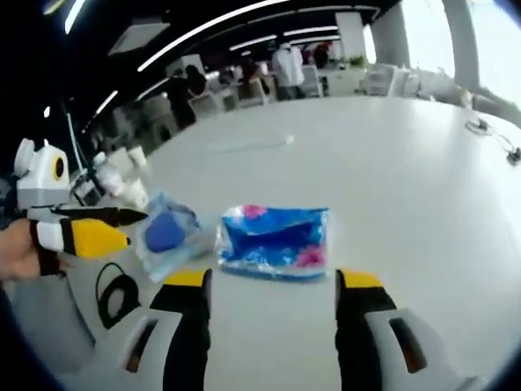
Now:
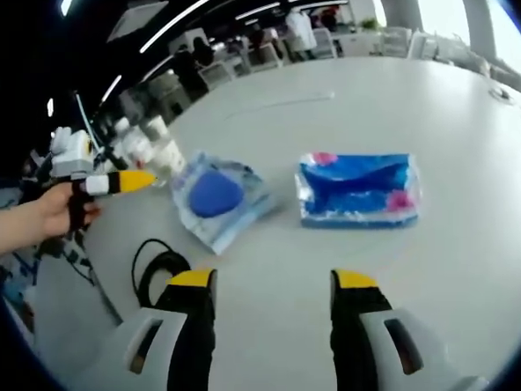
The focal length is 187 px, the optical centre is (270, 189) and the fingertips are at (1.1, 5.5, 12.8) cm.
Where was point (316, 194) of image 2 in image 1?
[235, 244]
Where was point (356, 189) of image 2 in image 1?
[271, 243]
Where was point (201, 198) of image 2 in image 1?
[153, 235]
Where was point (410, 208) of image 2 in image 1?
[319, 264]
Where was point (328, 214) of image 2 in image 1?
[242, 263]
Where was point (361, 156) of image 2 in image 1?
[290, 209]
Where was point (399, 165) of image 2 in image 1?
[312, 224]
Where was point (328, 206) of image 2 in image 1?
[244, 256]
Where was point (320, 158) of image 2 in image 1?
[249, 210]
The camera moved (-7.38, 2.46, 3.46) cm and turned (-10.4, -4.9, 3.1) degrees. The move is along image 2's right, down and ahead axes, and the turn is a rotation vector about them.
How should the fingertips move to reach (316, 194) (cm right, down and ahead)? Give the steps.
Same point in image 1: (235, 244)
Lens distortion: small
Without the rotation = (235, 244) rotated by (10.4, 4.9, -3.1) degrees = (254, 209)
Shift in x = 254 - 316 = -62 px
Pixels from centre = 254 - 270 = -16 px
Depth = (focal length * move right - pixels from centre * move ahead) / shift = (187 * (-7.38) - (-16) * 3.46) / (-62) = (-1380.06 - (-55.36)) / (-62) = -1324.7 / (-62) = 21.4 cm
Right of the camera = (x - centre x) * depth / focal length = (316 - 270) * 21.4 / 187 = 5.3 cm
Down from the camera = (y - centre y) * depth / focal length = (194 - 189) * 21.4 / 187 = 0.6 cm
Offset = (right, down, depth) - fingertips = (5.3, 0.6, 21.4) - (1.1, 5.5, 12.8) = (4.2, -4.9, 8.6) cm
Between the fingers? no
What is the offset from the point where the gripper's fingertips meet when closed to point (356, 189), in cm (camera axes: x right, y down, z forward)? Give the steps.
Same point in image 1: (271, 243)
Lens distortion: too large to triangulate
Depth ≈ 19.2 cm
Right of the camera ≈ 9.6 cm
Down from the camera ≈ 0.1 cm
Offset = (right, down, depth) - fingertips = (9.6, 0.1, 19.2) - (1.1, 5.5, 12.8) = (8.5, -5.4, 6.4) cm
Between the fingers? no
